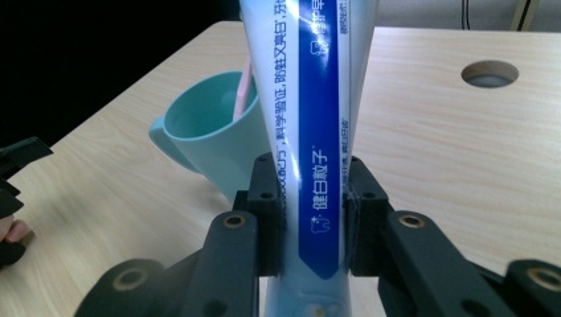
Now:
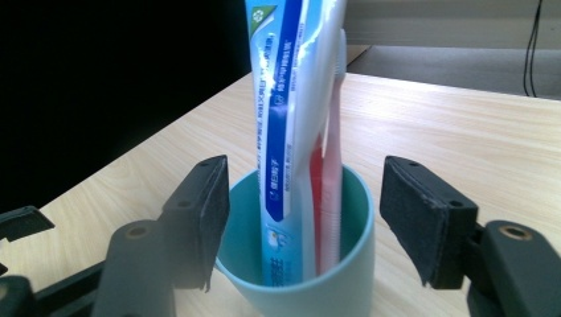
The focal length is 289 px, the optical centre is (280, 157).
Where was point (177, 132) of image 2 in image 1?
[142, 89]
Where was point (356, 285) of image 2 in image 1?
[255, 140]
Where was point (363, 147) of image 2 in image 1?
hidden
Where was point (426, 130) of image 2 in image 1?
hidden
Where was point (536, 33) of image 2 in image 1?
out of view
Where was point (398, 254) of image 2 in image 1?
hidden
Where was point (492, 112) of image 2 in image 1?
[388, 42]
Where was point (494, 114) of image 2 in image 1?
[388, 43]
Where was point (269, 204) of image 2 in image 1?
moved
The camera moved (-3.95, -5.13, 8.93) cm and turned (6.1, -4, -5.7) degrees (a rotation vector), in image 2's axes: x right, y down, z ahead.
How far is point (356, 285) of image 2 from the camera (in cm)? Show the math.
Same point in image 1: (255, 140)
Lens distortion: small
Without the rotation = (255, 140) rotated by (-6.1, 4, 5.7) degrees = (276, 169)
Parallax in y = 169 − 285 = -116 px
Pixels from centre = 169 − 157 = 12 px
Depth = (focal length × move down − pixels from centre × move ahead) ÷ parallax = (289 × (-5.13) − 12 × 8.93) ÷ (-116) = (-1482.57 − 107.16) ÷ (-116) = -1589.73 ÷ (-116) = 13.7 cm
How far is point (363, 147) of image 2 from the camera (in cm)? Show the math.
Same point in image 1: hidden, so can't triangulate
Estimated depth ≈ 32.0 cm
